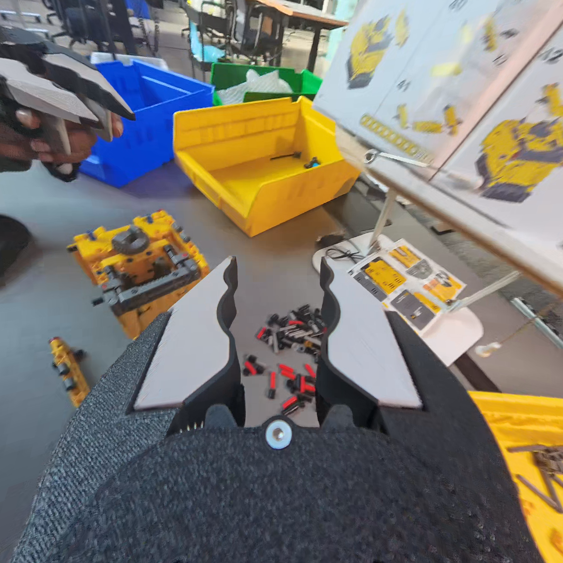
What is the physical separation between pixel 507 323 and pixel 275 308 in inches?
13.61

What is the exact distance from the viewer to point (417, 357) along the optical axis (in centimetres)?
7.4

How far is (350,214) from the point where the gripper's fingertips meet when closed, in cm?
35.5

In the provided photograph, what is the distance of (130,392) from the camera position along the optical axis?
64mm

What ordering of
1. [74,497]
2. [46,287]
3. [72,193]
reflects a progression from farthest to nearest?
1. [72,193]
2. [46,287]
3. [74,497]

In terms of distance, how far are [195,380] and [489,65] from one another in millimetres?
275

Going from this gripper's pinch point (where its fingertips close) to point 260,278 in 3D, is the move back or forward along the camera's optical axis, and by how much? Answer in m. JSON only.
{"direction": "forward", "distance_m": 0.180}

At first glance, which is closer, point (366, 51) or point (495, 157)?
point (495, 157)

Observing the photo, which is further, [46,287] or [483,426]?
[46,287]

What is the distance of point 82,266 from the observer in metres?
0.22

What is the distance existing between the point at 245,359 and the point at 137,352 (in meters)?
0.20

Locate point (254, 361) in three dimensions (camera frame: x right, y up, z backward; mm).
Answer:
(-29, -86, -254)

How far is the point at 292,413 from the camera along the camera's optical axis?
234mm

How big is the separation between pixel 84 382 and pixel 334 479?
0.876 feet

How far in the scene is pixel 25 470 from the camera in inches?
7.19

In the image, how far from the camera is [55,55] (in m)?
0.22

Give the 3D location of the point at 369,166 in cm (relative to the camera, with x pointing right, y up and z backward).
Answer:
(8.7, 11.3, -23.3)

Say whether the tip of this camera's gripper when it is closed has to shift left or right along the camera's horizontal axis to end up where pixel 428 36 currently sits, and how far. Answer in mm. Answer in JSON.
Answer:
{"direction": "right", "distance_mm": 118}

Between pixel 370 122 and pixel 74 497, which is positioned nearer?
pixel 74 497

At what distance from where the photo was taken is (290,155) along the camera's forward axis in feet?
1.79

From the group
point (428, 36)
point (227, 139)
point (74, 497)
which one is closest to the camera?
point (74, 497)

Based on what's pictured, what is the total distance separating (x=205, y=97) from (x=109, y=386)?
0.58m

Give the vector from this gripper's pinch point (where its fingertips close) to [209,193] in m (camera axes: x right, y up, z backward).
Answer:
(-0.113, 0.124, -0.220)

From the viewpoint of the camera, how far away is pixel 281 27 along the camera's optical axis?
109.29 inches

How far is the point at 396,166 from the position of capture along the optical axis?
0.22 meters

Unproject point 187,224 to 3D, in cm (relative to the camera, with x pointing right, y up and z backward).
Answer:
(-15.0, 9.1, -37.7)

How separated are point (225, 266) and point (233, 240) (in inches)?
10.26
